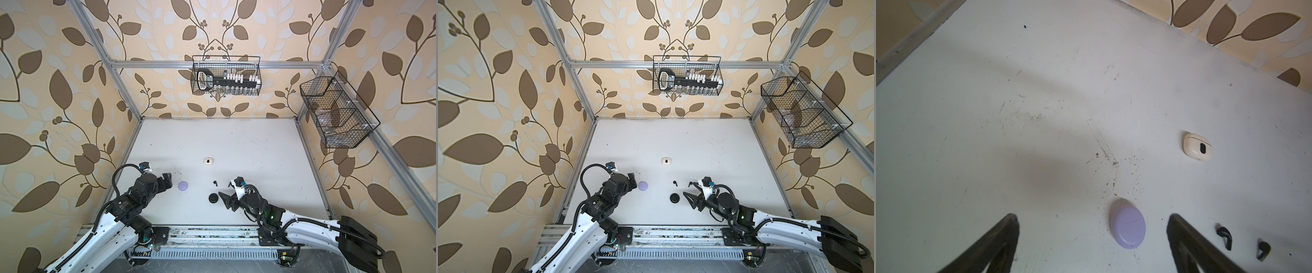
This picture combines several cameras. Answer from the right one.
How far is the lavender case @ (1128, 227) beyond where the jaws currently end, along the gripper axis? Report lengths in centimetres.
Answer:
7 centimetres
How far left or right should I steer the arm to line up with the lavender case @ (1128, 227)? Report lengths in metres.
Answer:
right 0.05 metres
